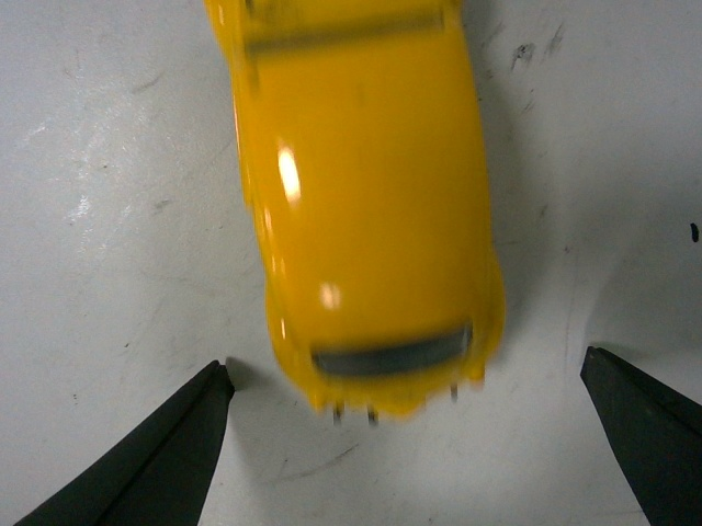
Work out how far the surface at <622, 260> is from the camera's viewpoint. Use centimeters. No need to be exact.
10 centimeters
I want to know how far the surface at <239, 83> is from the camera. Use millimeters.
70 millimeters
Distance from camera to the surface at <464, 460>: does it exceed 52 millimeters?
Yes
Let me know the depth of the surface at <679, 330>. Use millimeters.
108 millimeters
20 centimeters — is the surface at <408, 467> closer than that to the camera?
Yes
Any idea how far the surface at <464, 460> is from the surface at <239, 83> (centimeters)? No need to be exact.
10 centimeters
